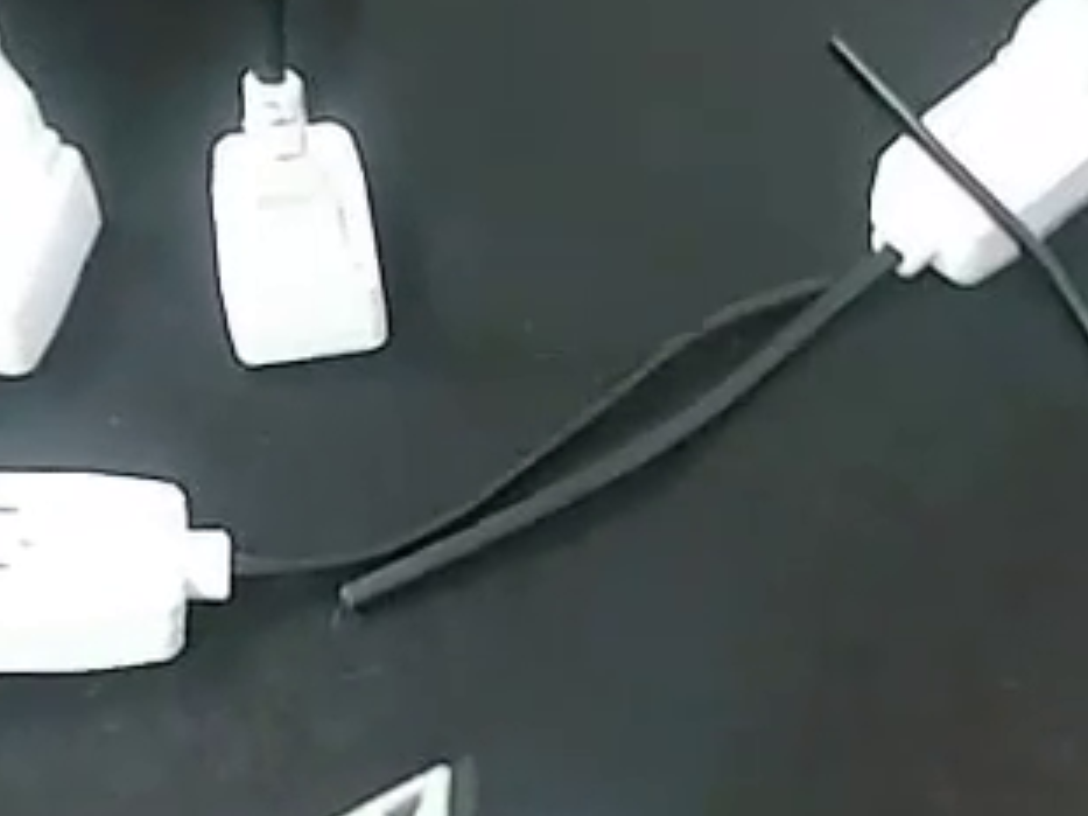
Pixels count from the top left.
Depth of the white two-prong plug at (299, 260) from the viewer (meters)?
0.296 m
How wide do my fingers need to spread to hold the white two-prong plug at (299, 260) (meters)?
0.030 m
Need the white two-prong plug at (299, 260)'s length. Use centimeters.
5.1 cm
